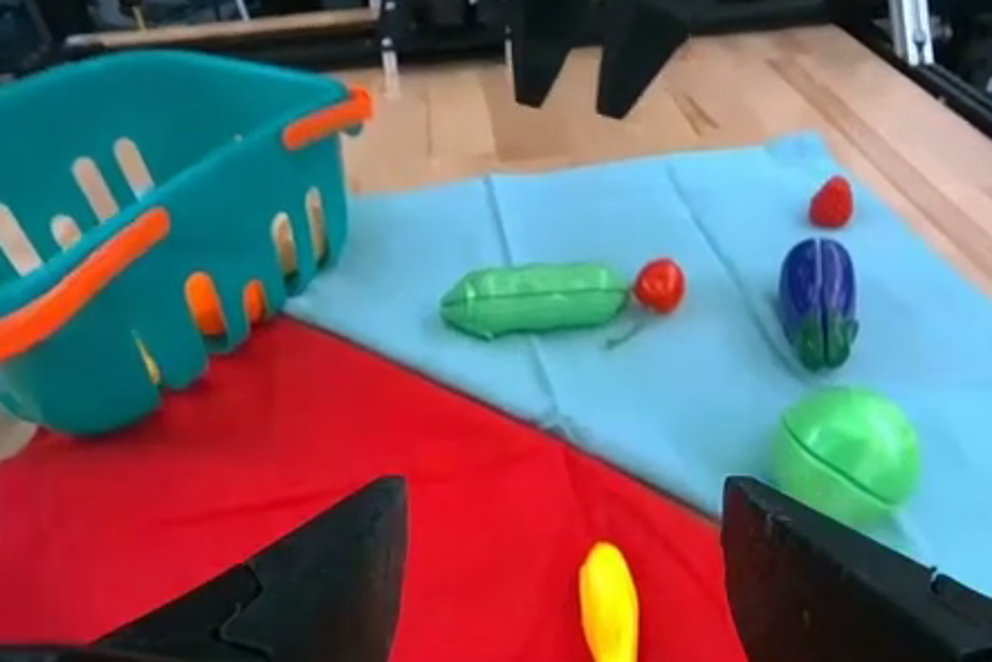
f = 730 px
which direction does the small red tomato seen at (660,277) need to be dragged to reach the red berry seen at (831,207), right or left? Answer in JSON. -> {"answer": "right"}
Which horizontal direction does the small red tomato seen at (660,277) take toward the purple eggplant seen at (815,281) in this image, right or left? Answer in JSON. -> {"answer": "right"}
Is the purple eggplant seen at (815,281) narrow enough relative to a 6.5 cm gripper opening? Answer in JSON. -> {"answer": true}
